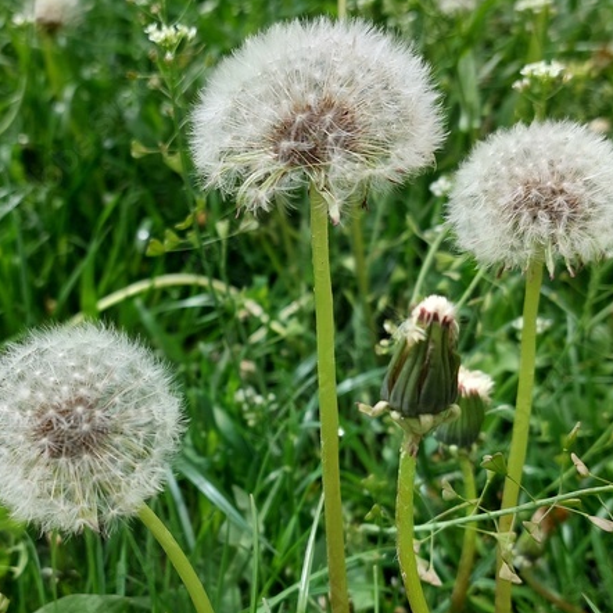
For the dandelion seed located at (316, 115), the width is 47 millimeters.
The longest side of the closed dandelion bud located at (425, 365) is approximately 24 millimeters.
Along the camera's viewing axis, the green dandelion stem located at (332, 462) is 275 millimeters out.
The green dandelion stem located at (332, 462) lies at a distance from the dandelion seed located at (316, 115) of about 66 millimeters.
